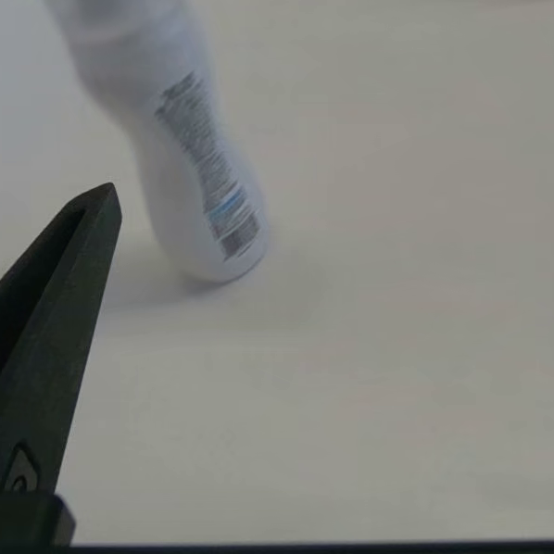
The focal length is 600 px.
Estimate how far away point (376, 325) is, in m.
0.235
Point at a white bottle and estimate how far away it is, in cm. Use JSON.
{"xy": [169, 119], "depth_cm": 19.4}
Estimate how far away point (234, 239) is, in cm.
24.4
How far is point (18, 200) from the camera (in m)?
0.321
